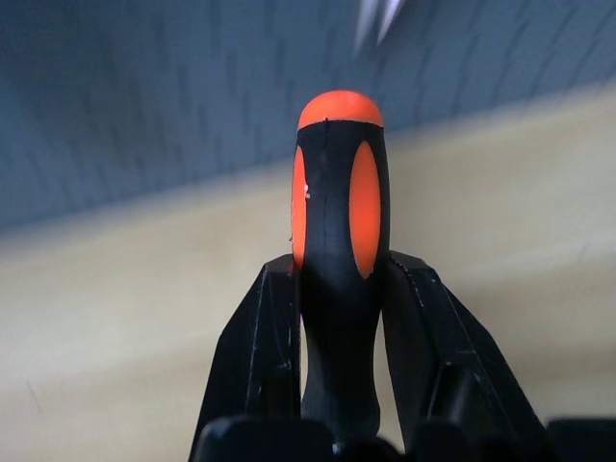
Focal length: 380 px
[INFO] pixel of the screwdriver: x=339, y=259
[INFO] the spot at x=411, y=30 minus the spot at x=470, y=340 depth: 120 millimeters
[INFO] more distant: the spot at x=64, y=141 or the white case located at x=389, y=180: Not found
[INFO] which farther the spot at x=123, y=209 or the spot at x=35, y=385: The spot at x=123, y=209
